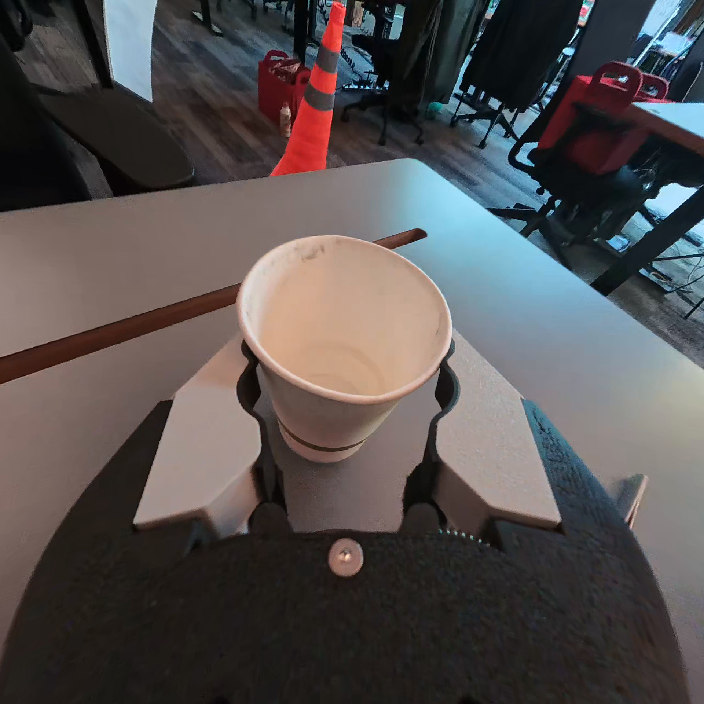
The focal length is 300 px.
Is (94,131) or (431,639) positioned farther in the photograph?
(94,131)

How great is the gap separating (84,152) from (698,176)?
2486 mm

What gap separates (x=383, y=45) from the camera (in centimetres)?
192.7

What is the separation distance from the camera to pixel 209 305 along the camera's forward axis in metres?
0.249

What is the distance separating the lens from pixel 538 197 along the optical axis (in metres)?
2.319

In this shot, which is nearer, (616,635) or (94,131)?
(616,635)

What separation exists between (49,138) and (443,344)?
68.8 centimetres

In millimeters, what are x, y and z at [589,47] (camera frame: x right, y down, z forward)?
(954, -1225, 1187)

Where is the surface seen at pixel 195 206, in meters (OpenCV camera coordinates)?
(-0.166, -0.155, 0.315)

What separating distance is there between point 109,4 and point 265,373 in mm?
2067

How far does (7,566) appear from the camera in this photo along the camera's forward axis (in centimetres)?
13.9

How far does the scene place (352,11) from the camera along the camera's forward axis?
4085 millimetres

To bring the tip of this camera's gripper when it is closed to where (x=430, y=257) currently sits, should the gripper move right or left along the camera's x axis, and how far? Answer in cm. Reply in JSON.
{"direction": "right", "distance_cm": 9.5}

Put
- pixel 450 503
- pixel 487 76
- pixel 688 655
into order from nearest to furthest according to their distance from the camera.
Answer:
pixel 450 503 < pixel 688 655 < pixel 487 76

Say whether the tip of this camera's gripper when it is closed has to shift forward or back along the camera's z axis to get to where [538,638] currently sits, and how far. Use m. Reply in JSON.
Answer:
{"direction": "back", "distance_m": 0.111}

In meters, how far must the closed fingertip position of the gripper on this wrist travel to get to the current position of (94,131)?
0.417

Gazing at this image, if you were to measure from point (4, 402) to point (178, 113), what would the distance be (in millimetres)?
2408

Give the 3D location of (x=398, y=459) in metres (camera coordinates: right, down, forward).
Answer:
(0.033, 0.076, 0.209)

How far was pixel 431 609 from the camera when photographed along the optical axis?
0.144ft

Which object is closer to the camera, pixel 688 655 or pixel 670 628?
pixel 670 628

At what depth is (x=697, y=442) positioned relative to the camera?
28.0cm

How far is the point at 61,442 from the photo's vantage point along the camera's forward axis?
0.562 ft

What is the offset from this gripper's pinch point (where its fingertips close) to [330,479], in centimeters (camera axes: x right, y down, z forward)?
(-1.4, 9.7, 3.9)

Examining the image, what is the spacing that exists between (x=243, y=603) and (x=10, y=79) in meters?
0.700

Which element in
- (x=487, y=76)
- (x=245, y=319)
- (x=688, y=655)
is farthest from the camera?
(x=487, y=76)

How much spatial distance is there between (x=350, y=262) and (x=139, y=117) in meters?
0.427

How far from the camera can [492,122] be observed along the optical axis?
2666 mm
